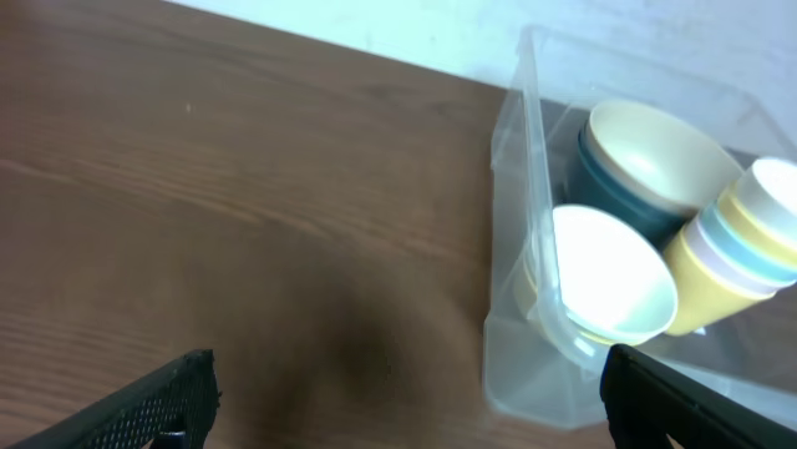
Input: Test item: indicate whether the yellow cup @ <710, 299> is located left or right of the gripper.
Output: Right.
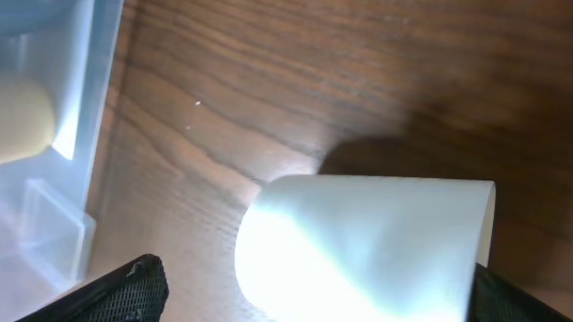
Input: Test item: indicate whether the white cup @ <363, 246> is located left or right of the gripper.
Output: Right.
